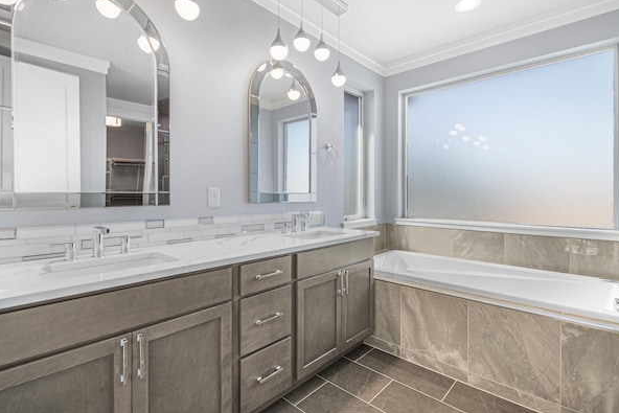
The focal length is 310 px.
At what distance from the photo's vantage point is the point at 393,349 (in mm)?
2311

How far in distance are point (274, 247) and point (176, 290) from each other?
1.85 feet

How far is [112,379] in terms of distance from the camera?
1.08 meters

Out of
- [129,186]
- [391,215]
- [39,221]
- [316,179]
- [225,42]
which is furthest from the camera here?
[391,215]

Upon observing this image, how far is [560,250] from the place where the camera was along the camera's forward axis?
8.07 ft

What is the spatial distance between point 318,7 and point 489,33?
1602mm

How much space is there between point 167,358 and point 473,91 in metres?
3.32

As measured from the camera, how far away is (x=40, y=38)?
1372mm

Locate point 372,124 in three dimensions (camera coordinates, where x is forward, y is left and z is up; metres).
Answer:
(3.41, -0.71, 0.91)

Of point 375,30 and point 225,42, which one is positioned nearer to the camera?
point 225,42

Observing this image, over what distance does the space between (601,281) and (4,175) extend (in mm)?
3592

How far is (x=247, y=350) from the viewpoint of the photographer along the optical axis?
149cm

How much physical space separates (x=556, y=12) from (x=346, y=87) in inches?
71.0

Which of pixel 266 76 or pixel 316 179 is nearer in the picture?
pixel 266 76

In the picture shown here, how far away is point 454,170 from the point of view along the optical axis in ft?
10.3

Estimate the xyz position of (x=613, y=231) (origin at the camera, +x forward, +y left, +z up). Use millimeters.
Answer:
(2255, -2274, -187)

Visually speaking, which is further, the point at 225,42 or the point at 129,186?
the point at 225,42

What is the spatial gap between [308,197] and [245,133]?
0.77m

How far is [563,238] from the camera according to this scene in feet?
8.06

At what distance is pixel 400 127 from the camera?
3.47 m

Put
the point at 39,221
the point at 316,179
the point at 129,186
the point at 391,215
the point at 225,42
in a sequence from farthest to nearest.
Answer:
the point at 391,215 > the point at 316,179 > the point at 225,42 > the point at 129,186 > the point at 39,221

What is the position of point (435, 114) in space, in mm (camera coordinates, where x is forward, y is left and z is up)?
(3275, -1362, 994)

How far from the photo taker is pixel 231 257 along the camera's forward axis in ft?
4.65
